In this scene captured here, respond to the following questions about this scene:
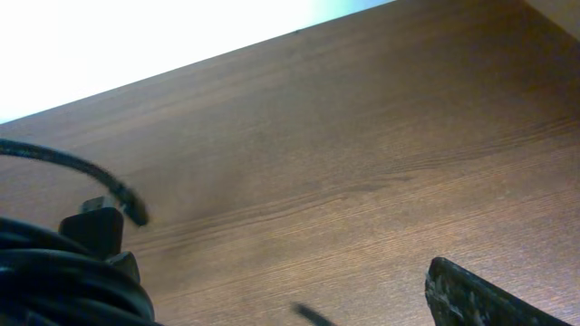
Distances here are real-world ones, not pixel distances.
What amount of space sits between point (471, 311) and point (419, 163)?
391 millimetres

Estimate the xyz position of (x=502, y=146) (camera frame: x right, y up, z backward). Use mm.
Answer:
(313, 24, -424)

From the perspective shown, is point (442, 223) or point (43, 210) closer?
point (442, 223)

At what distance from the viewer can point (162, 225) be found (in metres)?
0.457

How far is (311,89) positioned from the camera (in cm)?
55.2

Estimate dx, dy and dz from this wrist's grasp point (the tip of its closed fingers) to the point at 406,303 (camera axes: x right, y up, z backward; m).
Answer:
(0.140, -0.131, -0.249)

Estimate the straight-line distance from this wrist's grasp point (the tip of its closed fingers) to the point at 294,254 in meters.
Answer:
0.316

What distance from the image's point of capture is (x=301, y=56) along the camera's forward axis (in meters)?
0.605

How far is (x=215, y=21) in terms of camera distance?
0.594 metres

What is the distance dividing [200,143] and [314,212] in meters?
0.248

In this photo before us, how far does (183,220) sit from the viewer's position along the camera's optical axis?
0.454 metres

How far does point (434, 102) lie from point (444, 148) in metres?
0.092

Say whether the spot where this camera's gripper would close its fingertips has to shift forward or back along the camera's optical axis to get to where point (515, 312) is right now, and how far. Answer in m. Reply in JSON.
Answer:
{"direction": "back", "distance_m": 0.033}

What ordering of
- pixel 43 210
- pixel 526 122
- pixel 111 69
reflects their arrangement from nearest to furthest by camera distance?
pixel 526 122
pixel 43 210
pixel 111 69

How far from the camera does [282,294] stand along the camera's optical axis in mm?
373

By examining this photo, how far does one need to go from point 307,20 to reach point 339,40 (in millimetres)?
91

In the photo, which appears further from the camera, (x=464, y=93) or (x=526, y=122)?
(x=464, y=93)

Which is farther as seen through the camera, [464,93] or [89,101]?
[89,101]

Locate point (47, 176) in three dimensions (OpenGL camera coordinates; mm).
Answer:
(-460, -26, -558)

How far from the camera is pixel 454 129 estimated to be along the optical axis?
1.489 ft

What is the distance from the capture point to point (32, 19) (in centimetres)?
51.4

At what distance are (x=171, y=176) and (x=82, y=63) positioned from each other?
0.332 meters

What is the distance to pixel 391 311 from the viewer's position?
34.2cm

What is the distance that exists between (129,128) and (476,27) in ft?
2.318

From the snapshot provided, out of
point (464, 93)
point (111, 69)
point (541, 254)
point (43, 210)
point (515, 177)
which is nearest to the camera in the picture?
point (541, 254)

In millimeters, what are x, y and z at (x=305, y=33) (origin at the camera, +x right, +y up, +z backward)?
(40, 282, -643)

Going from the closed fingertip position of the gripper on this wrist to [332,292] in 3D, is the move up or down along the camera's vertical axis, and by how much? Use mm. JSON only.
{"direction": "down", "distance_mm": 126}
